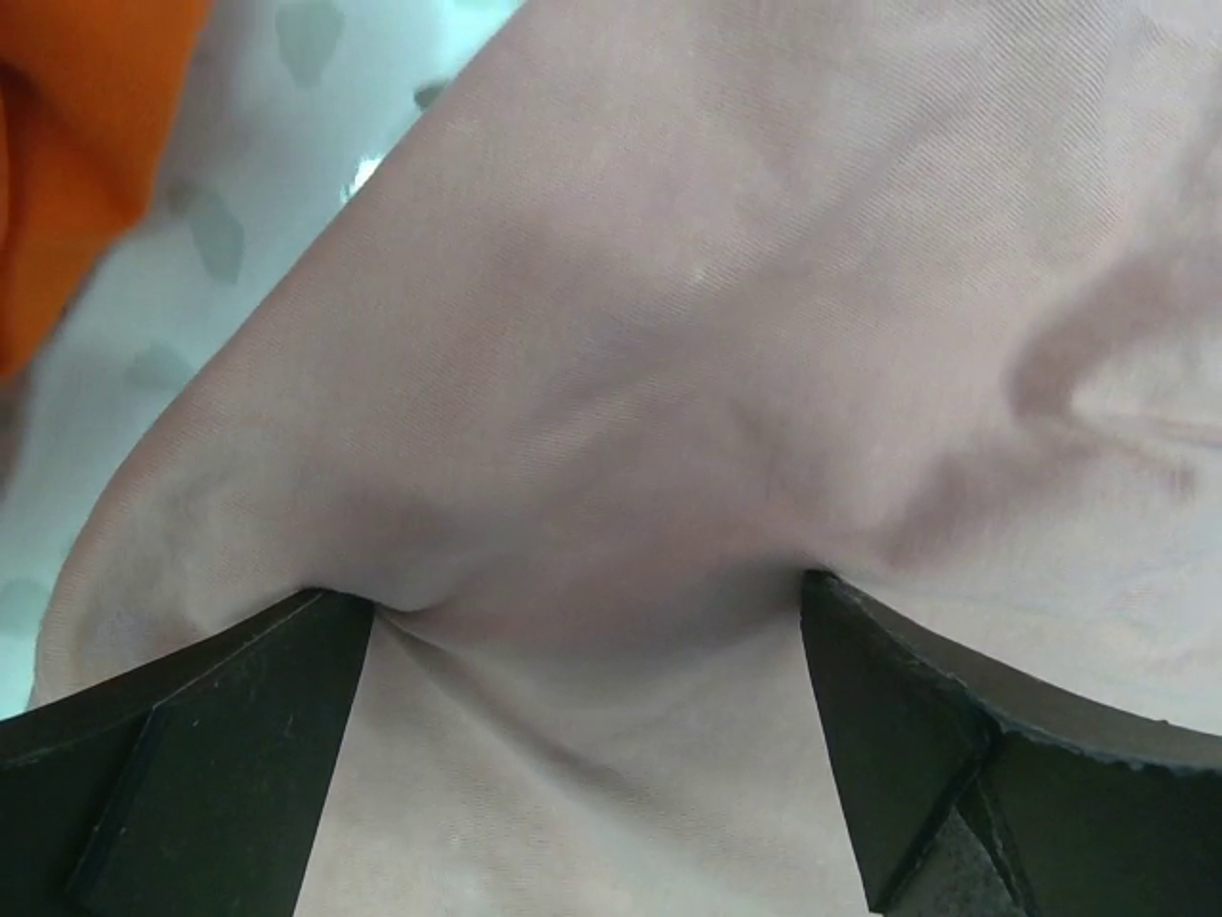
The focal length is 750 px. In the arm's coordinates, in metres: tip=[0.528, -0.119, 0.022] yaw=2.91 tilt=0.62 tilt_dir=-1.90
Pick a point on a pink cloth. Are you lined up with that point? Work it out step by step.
Pink cloth: pixel (722, 297)
Spot straight below the gripper: (582, 587)
Offset right in the image ≈ 0.024 m
Offset up in the image ≈ 0.056 m
Image right, in the arm's axes = (cos(yaw), sin(yaw)) = (cos(2.91), sin(2.91)) = (-0.973, 0.230)
Image up, in the arm's axes = (-sin(yaw), cos(yaw)) = (-0.230, -0.973)
Move = offset right × image right + offset up × image up = 0.024 × (-0.973, 0.230) + 0.056 × (-0.230, -0.973) = (-0.036, -0.049) m
New position = tip + move = (0.528, -0.119) + (-0.036, -0.049) = (0.492, -0.168) m
Distance to move = √((-0.036)² + (-0.049)²) = 0.061 m
Lined up (within 0.02 m)? 0.061 ≥ 0.02, so no
